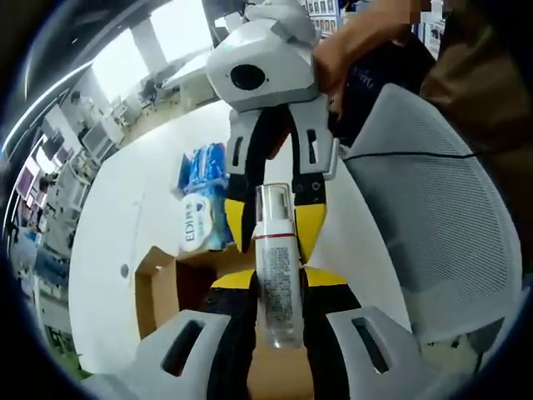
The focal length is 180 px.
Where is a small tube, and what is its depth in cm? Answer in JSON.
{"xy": [280, 318], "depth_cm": 8.7}
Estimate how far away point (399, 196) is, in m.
0.26
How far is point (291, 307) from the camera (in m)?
0.09
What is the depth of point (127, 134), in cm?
284.8
